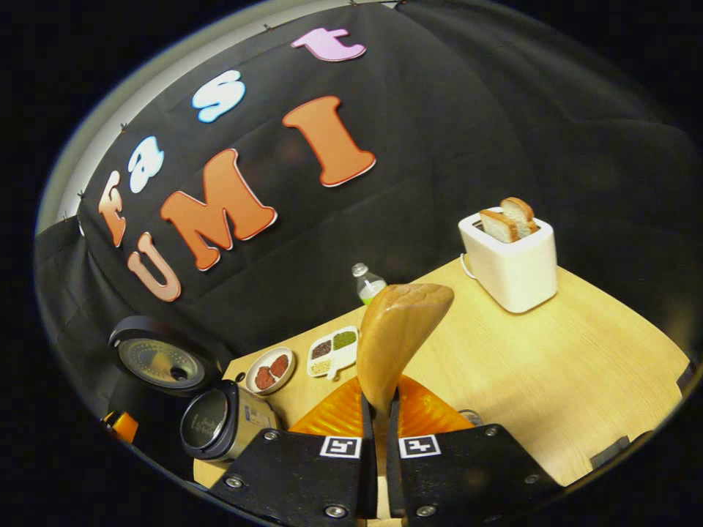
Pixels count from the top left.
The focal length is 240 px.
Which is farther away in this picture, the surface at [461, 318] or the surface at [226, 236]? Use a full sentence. Given the surface at [461, 318] and the surface at [226, 236], the farther one from the lens is the surface at [226, 236].
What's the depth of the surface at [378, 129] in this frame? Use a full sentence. The surface at [378, 129] sits 55.1 centimetres from the camera.
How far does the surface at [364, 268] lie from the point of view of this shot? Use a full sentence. Seen from the camera, the surface at [364, 268] lies at a depth of 45.6 centimetres.
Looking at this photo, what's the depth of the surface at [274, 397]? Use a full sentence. Seen from the camera, the surface at [274, 397] lies at a depth of 51.0 centimetres.
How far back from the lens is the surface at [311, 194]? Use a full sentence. The z-distance from the camera to the surface at [311, 194] is 62.7 centimetres.
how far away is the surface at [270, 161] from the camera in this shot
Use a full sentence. As far as I can tell, the surface at [270, 161] is 58.4 centimetres from the camera.
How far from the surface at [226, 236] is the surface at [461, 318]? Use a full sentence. The distance from the surface at [461, 318] to the surface at [226, 236] is 70.5 centimetres.
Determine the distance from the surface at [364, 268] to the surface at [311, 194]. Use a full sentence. The Euclidean distance from the surface at [364, 268] to the surface at [311, 194] measures 32.0 centimetres.
